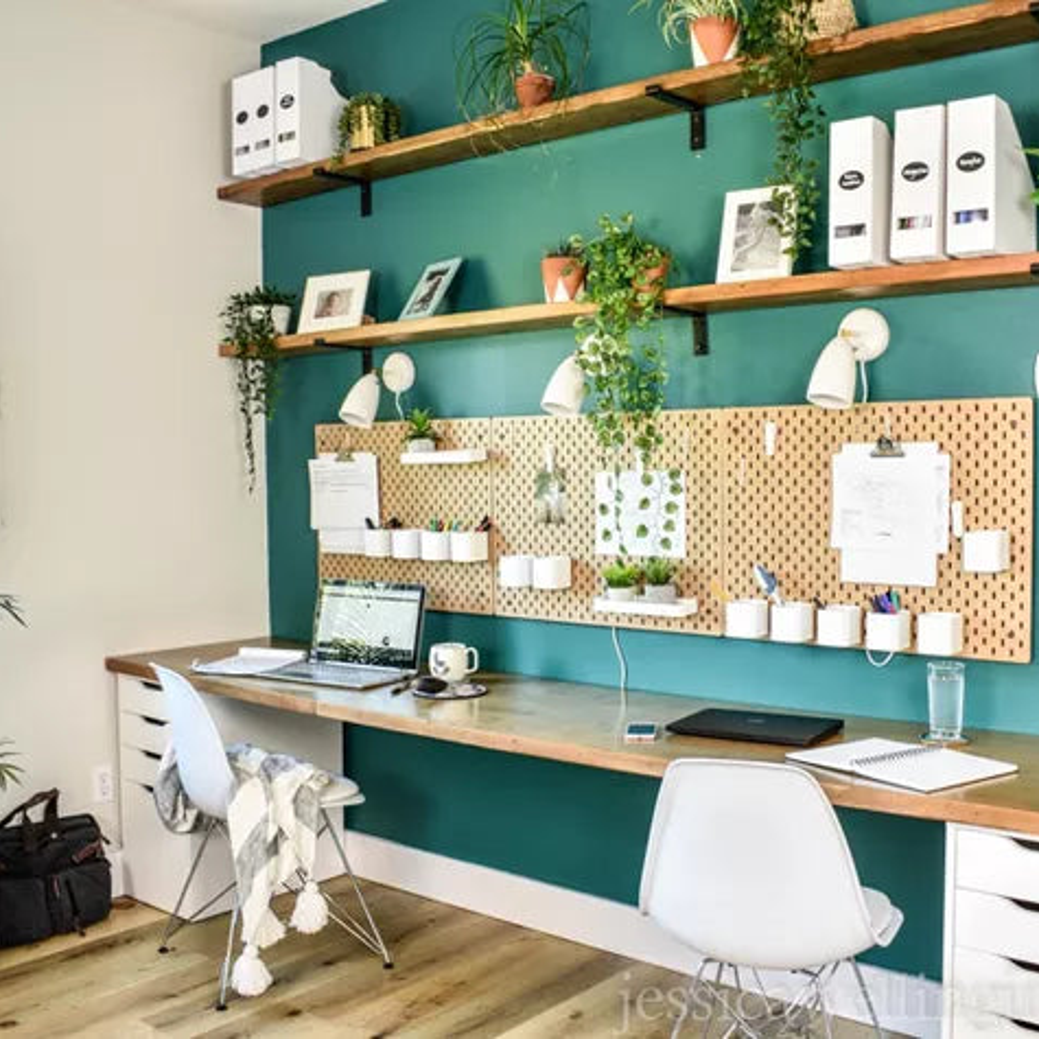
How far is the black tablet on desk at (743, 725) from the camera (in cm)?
261.1
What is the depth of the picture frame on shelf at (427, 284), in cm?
357.5
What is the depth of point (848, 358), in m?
2.760
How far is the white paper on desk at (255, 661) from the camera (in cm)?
356.1
